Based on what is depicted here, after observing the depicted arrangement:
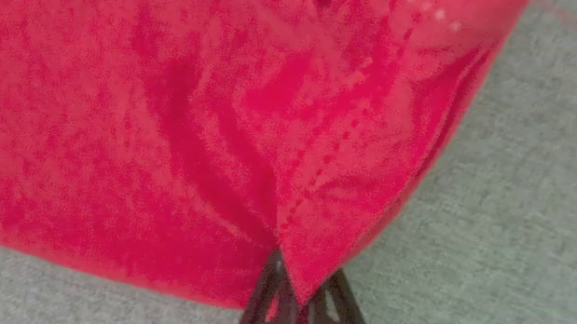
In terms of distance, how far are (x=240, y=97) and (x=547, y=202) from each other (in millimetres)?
68

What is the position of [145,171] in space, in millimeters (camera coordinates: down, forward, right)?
(2, 92, -28)

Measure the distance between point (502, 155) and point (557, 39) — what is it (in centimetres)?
2.5

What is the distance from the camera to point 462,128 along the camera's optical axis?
94 mm

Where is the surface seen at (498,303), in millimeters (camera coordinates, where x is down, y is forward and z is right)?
(32, 99, 47)

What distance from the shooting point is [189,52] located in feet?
0.29

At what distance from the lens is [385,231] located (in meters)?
0.10

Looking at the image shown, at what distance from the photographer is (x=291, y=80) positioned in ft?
0.29

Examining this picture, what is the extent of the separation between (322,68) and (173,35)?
0.093ft

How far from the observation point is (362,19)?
0.09 meters

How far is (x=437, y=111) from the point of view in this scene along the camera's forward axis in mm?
87

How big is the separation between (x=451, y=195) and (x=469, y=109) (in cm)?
1.8

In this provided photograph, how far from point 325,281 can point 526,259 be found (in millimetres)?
46

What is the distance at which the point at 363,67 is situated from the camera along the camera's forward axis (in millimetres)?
88

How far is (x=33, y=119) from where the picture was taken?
91mm

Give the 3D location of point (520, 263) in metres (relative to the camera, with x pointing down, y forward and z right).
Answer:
(0.023, 0.098, 0.051)

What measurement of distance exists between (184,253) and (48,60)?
45 millimetres

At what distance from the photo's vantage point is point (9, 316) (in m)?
0.10
